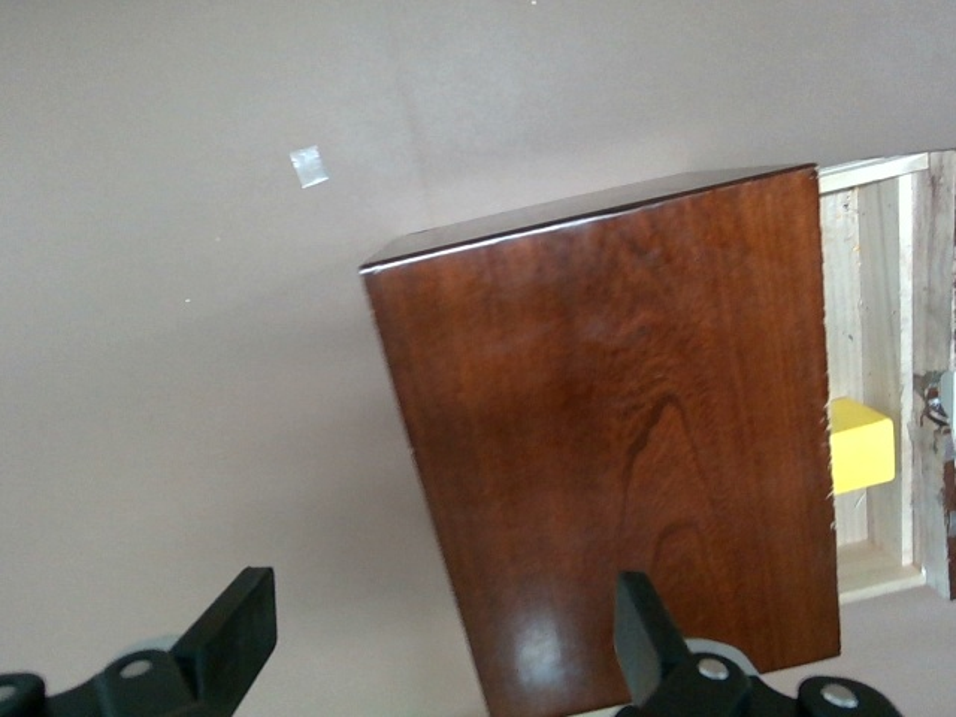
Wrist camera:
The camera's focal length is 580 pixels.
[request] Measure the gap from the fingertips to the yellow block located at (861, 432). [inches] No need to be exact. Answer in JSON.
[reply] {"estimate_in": 14}
